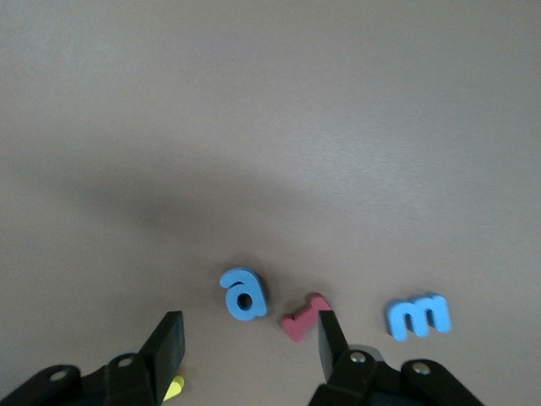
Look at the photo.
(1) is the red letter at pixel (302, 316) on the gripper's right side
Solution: Yes.
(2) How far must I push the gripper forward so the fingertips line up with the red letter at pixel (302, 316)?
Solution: 40 mm.
